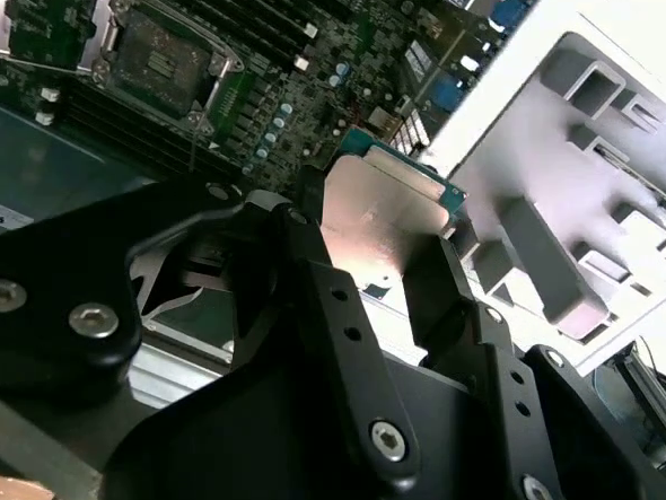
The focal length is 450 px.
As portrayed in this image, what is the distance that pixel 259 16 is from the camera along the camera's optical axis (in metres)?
0.301

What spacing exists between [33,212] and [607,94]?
0.385 meters

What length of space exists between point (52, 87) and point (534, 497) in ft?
1.234

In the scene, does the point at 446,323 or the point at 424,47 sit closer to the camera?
the point at 446,323

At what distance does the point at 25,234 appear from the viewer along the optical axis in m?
0.071

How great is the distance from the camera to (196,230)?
96 millimetres

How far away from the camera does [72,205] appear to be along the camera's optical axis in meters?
0.306

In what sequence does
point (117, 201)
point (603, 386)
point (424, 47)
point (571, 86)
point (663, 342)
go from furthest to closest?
1. point (603, 386)
2. point (663, 342)
3. point (571, 86)
4. point (424, 47)
5. point (117, 201)

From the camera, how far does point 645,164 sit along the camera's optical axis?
0.363 m

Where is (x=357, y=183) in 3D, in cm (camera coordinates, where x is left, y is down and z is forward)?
(-0.8, -2.1, 14.0)

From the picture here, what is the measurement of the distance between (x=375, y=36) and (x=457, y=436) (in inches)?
11.50

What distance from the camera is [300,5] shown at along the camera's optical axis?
296 millimetres

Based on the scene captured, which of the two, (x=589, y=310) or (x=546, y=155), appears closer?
(x=589, y=310)

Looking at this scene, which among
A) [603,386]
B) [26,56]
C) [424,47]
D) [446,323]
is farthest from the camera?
[603,386]

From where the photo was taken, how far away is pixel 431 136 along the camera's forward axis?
7.67 inches

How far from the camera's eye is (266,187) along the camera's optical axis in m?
0.373

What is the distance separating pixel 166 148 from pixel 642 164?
38.8 centimetres

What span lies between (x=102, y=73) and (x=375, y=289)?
273 millimetres

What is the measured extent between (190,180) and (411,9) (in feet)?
0.832

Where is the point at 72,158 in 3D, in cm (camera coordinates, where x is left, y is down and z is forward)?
(19.8, -7.0, 34.1)

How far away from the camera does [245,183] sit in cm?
36.2

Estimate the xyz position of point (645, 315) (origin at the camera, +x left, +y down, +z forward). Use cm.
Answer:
(-32.8, 6.9, 46.1)
